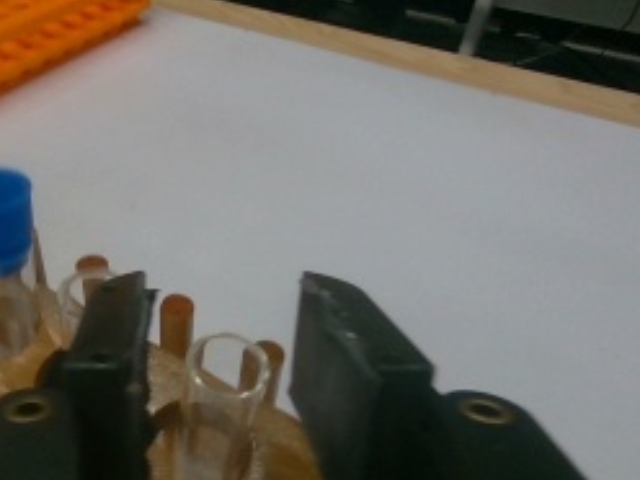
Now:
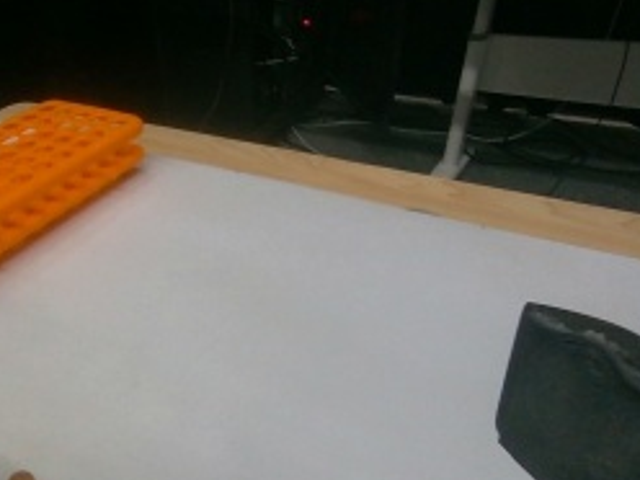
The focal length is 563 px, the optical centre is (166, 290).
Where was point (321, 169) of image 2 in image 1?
[332, 37]
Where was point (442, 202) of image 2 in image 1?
[453, 74]
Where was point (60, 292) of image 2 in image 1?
[57, 126]
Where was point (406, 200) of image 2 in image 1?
[417, 70]
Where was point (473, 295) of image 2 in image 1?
[477, 150]
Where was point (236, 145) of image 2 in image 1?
[245, 10]
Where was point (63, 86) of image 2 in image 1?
out of view
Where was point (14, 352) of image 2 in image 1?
hidden
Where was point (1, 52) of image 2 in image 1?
out of view
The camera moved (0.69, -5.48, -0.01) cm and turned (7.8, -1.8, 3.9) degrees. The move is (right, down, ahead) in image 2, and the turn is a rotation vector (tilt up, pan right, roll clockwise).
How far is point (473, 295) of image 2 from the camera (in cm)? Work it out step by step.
Same point in image 1: (477, 150)
Lens distortion: small
Without the rotation = (477, 150) rotated by (-7.8, 1.8, -3.9) degrees = (484, 206)
Shift in y = 206 - 295 = -89 px
Pixels from centre = 206 - 290 = -84 px
Depth = (focal length * move down - pixels from centre * move ahead) / shift = (563 * (-5.48) - (-84) * (-0.01)) / (-89) = (-3085.24 - 0.84) / (-89) = -3086.08 / (-89) = 34.7 cm
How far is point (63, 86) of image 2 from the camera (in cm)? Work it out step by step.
Same point in image 1: out of view, so can't triangulate
Depth ~ 167.0 cm
